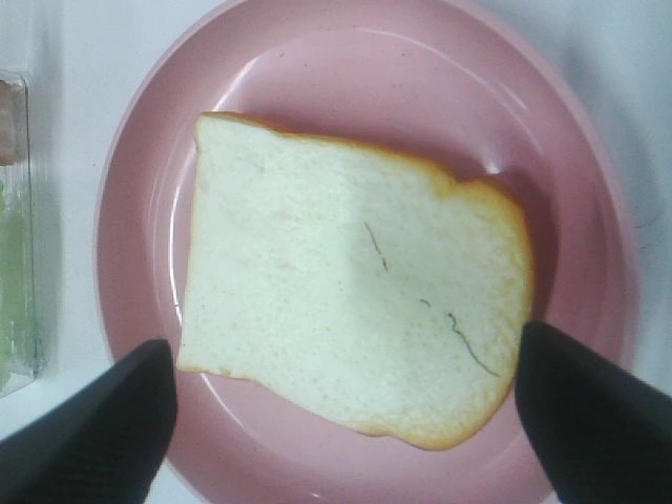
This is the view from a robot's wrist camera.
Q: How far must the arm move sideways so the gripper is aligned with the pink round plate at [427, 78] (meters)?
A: Just about 0.034 m right.
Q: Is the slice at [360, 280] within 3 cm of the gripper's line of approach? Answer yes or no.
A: yes
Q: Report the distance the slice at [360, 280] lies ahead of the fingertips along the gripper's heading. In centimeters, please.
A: About 6.3 cm along the axis.
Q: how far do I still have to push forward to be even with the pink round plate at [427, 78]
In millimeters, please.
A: Around 90 mm forward.
